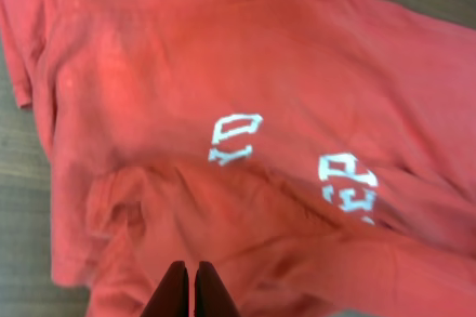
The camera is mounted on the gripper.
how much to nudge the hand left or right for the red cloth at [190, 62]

Left by 0.3 centimetres.

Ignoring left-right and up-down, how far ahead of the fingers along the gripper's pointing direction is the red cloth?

20.1 centimetres.

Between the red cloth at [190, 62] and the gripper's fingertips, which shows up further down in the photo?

The gripper's fingertips.

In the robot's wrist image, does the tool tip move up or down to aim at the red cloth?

Up.

